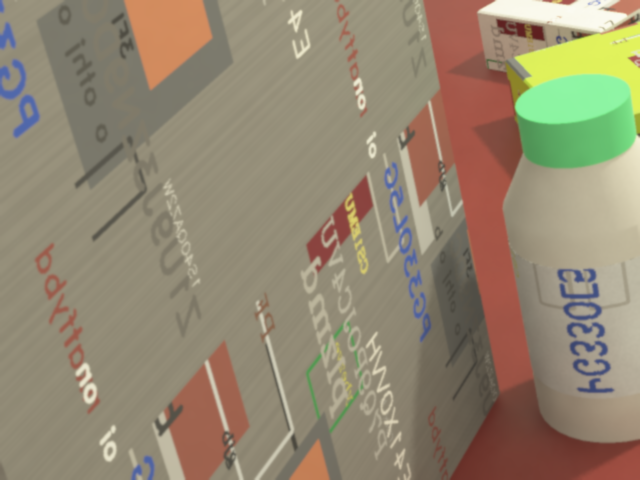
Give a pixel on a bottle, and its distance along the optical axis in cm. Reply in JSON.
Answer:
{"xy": [580, 253], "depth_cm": 40.5}

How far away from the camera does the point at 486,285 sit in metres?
0.522

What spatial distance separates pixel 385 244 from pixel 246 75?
3.08 inches

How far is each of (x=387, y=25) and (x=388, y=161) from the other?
34 millimetres

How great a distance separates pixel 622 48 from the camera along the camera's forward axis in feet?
1.973

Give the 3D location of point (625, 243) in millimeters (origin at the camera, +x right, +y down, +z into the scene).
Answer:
(79, 1, 404)

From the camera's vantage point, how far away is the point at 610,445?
0.432 m

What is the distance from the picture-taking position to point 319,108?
0.359 meters

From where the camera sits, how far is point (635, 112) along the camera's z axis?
550 mm

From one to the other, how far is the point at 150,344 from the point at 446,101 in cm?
38.0

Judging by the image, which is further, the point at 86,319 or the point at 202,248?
the point at 202,248

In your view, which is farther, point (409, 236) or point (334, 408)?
point (409, 236)

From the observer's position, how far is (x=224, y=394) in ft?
1.073

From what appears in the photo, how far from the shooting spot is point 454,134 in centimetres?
63.3

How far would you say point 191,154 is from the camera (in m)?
0.313

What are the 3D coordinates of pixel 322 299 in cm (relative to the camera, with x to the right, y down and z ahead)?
(0.1, 1.4, 36.4)

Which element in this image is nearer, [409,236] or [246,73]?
[246,73]
